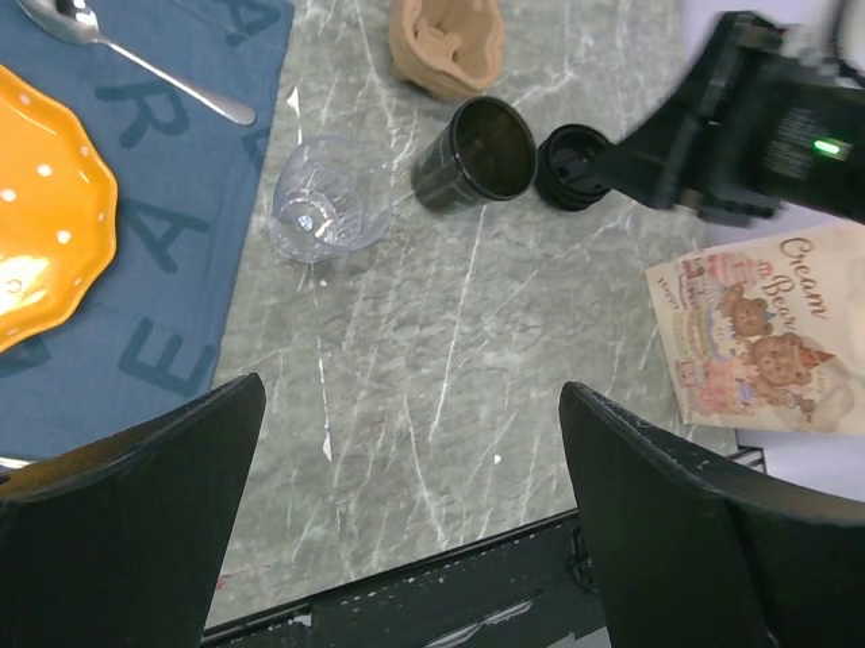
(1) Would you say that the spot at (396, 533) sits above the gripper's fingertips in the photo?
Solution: No.
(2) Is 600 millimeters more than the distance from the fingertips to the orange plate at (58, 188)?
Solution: Yes.
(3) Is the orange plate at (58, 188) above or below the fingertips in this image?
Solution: Above.
